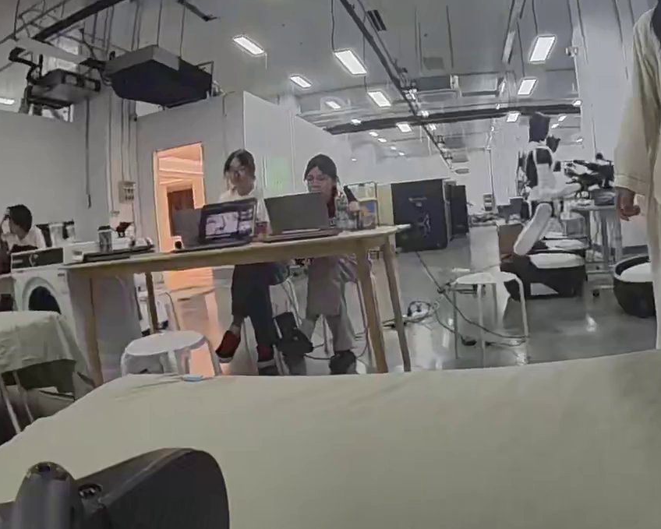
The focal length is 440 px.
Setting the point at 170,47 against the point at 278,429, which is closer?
the point at 278,429

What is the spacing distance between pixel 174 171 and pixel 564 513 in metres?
7.88

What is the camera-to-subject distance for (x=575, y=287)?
3.10m

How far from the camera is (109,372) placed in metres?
2.33

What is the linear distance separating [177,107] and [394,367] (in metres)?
6.57

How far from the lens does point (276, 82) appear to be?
7.96m

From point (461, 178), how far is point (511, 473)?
7.40 meters

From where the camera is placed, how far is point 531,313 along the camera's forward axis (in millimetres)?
2877

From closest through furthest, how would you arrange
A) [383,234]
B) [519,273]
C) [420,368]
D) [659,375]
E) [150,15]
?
[659,375] < [383,234] < [420,368] < [519,273] < [150,15]

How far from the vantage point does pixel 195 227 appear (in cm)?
216.2

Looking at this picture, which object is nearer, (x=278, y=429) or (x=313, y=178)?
(x=278, y=429)

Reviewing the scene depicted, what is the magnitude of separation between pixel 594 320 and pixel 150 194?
23.493 feet

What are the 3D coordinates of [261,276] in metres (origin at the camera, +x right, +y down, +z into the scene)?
(-0.412, 0.069, 2.645)

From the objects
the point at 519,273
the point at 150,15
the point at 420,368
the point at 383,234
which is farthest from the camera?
the point at 150,15

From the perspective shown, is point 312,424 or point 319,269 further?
point 319,269

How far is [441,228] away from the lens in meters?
7.49

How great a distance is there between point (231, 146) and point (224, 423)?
21.794 feet

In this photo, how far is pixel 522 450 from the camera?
20.58 inches

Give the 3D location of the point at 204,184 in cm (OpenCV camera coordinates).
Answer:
(-210.7, -126.5, 716.7)

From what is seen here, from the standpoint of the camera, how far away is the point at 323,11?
6621mm

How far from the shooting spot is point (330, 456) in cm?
61.4

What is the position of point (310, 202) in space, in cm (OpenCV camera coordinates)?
(-10.0, -29.2, 211.1)

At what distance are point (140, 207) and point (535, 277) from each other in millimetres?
6724
